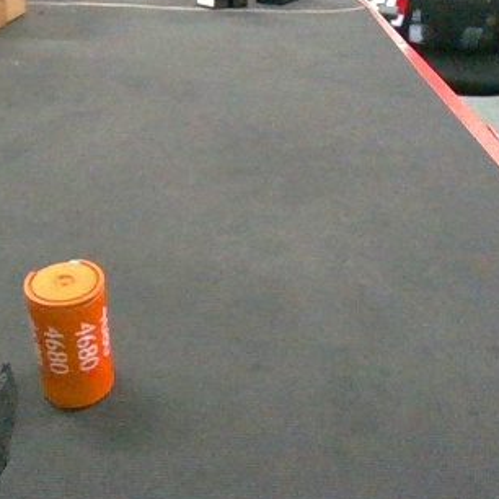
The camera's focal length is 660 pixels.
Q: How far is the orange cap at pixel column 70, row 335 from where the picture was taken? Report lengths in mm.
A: 366 mm
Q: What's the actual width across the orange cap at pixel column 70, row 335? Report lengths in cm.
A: 4.1 cm
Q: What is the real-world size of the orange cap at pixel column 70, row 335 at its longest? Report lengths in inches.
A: 3.5 in
